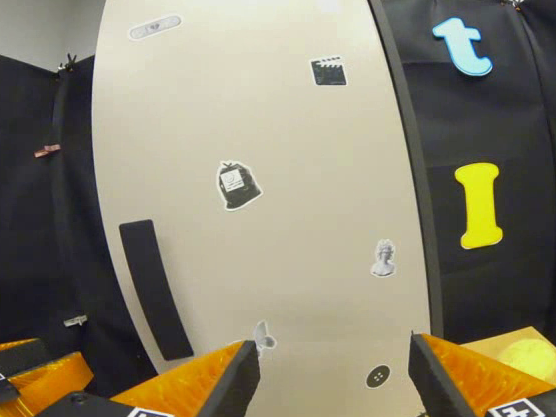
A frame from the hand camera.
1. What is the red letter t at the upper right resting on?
The t is blue, not red; it's on black material.
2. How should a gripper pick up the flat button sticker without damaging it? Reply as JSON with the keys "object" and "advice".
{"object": "button sticker", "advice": "Lift one edge gently and peel it slowly so that it doesn't tear or crease."}
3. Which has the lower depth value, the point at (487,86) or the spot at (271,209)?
Closer: the spot at (271,209)
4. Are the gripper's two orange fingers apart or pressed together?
The two fingers are apart, with a wide gap between them.
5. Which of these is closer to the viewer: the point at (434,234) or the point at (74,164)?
The point at (434,234) is closer.
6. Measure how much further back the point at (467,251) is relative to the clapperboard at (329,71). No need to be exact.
500 millimeters behind.
